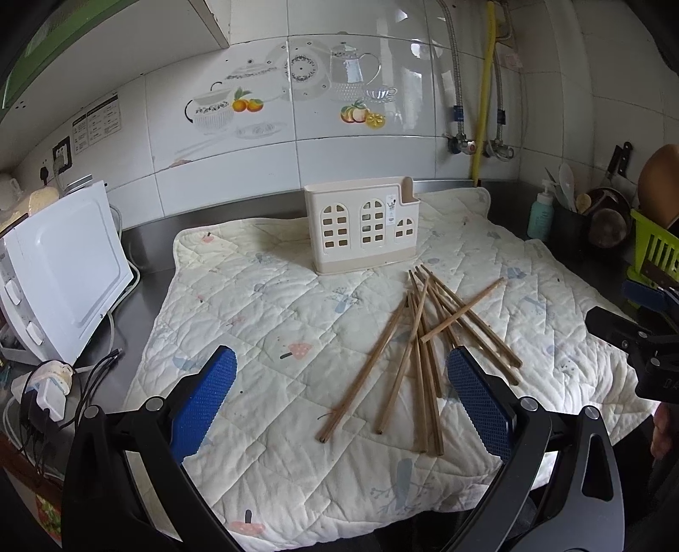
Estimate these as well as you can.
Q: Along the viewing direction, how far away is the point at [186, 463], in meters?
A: I'd say 0.162 m.
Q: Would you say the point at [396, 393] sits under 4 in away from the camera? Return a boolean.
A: False
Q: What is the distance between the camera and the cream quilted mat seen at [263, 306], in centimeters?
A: Depth: 37.3 cm.
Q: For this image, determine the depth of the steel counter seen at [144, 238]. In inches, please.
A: Maybe 19.3 in.
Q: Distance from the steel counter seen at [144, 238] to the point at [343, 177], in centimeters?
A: Just about 49.8 cm.
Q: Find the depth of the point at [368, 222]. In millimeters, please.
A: Close to 416 mm.
